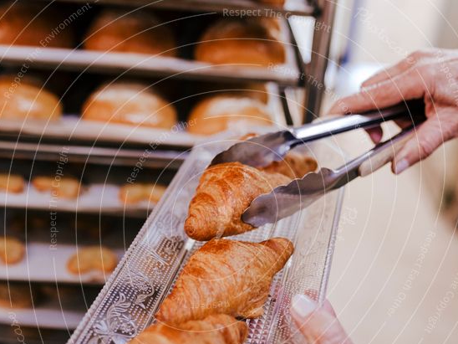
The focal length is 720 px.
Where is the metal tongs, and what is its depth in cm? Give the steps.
Position in the image: (323, 176)
Endpoints: (243, 213), (424, 115)
Size in pixels = sqrt((424 - 243)**2 + (213 - 115)**2) = 206 px
True size ~ 18.2 cm
Distance = focal length * true size / size in pixels = 720 * 18.2 / 206 = 63.6 cm
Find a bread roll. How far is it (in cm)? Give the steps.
Position in the image: (129, 106)
Endpoints: (85, 101), (176, 112)
Size in pixels = sqrt((176 - 85)**2 + (112 - 101)**2) = 92 px
True size ~ 8.8 cm
Distance = focal length * true size / size in pixels = 720 * 8.8 / 92 = 68.9 cm
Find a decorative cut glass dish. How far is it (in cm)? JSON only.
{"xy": [138, 300], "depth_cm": 60.8}
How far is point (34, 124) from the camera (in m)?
0.69
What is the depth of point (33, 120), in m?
0.69
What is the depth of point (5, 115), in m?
0.69
